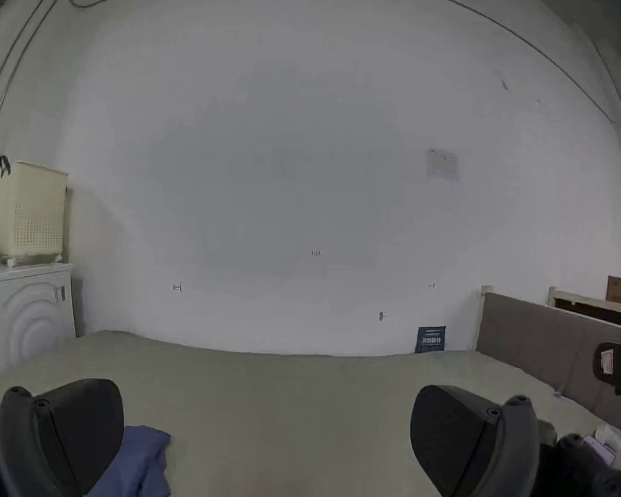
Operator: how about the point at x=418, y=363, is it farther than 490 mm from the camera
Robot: yes
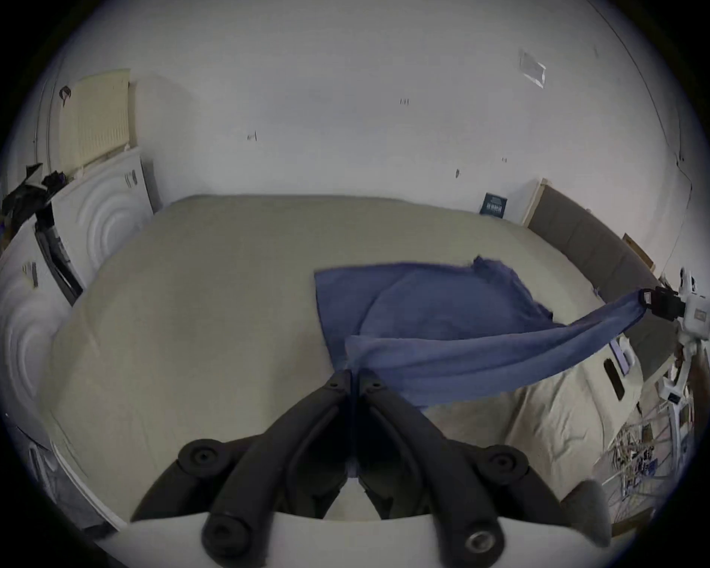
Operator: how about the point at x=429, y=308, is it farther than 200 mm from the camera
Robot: yes
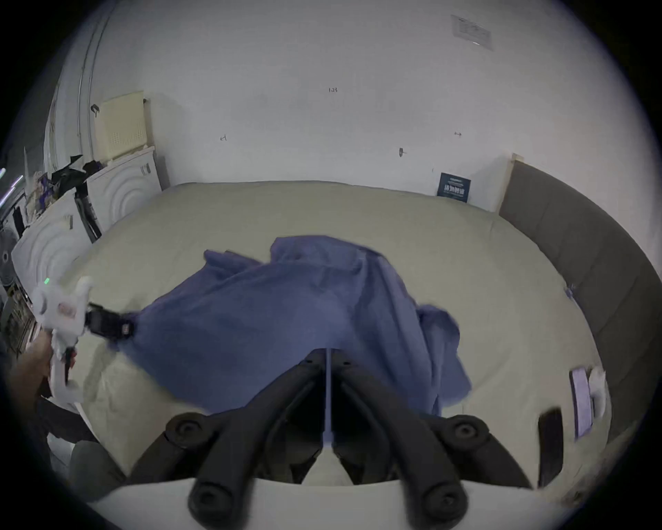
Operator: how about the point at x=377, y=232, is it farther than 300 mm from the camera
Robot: yes
